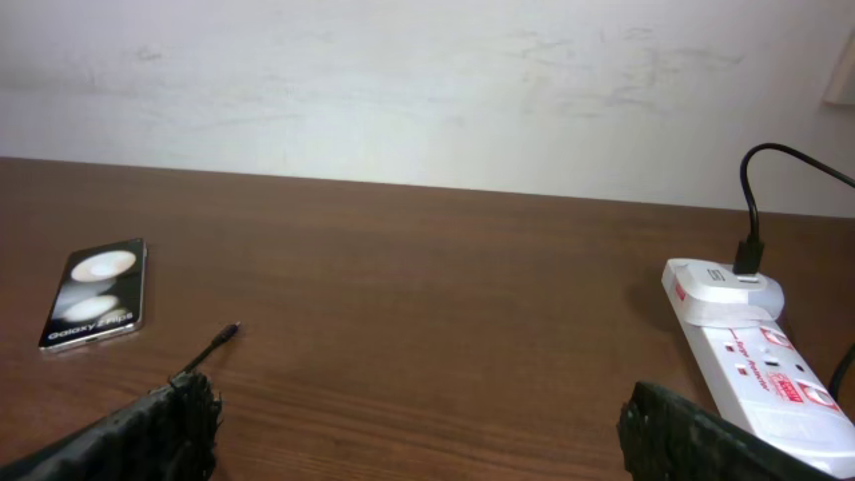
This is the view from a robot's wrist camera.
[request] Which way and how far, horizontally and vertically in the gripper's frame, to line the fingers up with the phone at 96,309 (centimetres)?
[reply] The alignment correction needed for the phone at 96,309 in the gripper frame is 29 centimetres to the left and 15 centimetres down.
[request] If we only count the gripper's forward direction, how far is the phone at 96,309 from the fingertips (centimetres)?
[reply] About 25 centimetres along the axis.
